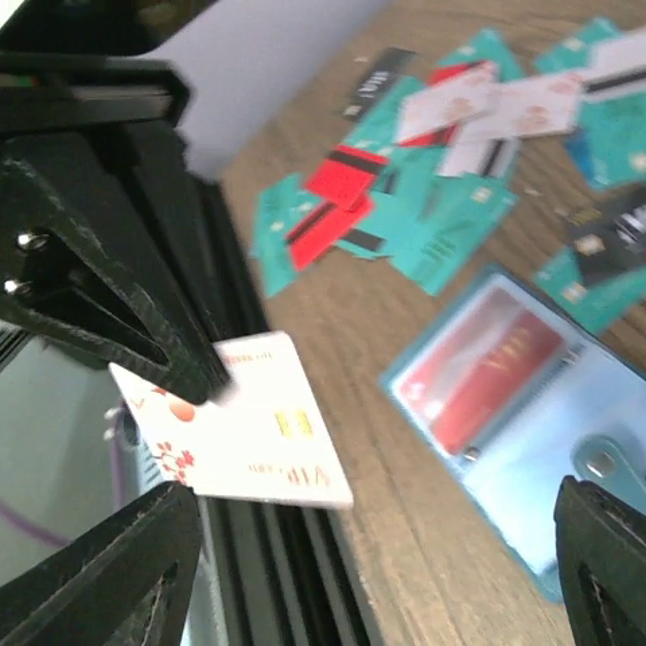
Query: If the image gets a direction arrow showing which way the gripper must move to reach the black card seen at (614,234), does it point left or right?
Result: Right.
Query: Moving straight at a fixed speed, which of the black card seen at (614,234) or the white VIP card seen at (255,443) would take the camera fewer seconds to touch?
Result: The white VIP card.
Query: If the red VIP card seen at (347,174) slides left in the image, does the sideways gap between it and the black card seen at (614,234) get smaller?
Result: No.
